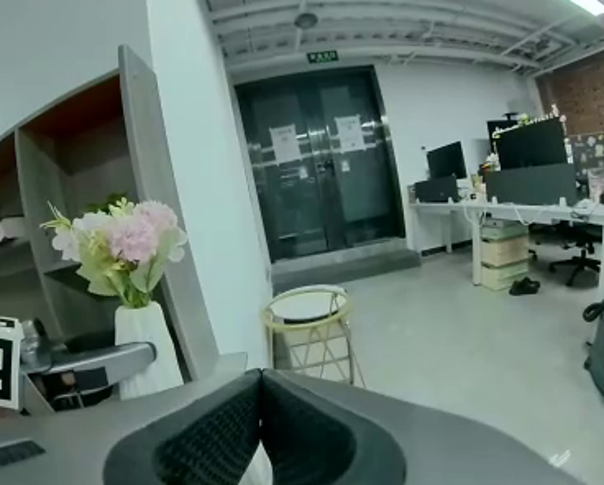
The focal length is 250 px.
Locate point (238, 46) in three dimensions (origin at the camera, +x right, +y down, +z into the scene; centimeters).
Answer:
(-62.7, -217.5, 229.8)

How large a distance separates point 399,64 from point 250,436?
4.181 meters

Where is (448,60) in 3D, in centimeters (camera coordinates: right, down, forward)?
(227.5, -270.4, 307.6)

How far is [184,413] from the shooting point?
6.3cm

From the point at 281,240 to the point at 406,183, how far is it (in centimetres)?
185.7

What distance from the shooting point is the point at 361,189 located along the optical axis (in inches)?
128.79

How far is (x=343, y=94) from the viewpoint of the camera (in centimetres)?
307.6

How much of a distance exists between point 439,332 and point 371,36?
337.3 centimetres

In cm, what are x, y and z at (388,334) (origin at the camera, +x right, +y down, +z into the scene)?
(65.0, 67.2, 176.2)

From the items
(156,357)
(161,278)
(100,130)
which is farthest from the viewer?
(100,130)

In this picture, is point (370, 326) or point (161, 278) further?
point (370, 326)

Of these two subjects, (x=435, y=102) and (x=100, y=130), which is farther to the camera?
(x=435, y=102)

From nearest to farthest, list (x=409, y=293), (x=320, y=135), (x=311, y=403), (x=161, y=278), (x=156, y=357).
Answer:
(x=311, y=403) → (x=156, y=357) → (x=161, y=278) → (x=409, y=293) → (x=320, y=135)

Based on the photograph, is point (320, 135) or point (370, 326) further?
point (320, 135)

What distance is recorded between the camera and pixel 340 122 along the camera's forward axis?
3.113 metres

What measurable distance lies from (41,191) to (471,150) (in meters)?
4.427

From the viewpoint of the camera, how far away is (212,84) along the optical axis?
1120 millimetres

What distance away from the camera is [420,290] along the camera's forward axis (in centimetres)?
245.9

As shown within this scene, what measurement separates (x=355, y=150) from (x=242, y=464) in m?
3.451

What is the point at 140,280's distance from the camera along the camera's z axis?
0.200 m

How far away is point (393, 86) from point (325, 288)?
10.692 ft

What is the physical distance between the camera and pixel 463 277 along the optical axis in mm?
2545

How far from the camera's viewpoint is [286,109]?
297.8 centimetres
